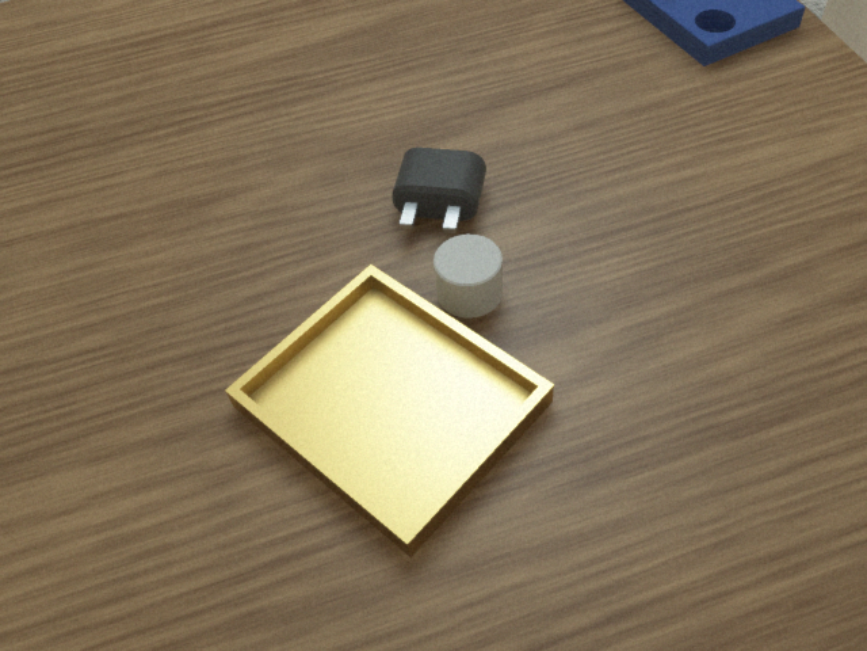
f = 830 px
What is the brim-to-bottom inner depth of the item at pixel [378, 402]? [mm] 9
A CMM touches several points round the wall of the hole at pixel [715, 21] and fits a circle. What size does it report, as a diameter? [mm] 24
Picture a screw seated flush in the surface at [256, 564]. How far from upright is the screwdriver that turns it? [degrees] 0
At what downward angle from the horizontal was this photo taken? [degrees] 53
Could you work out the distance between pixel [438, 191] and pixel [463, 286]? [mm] 65
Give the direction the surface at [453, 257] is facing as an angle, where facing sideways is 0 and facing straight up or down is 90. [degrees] 90
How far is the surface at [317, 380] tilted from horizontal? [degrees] 0
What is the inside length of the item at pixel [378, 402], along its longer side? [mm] 100
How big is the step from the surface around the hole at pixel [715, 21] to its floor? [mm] 13
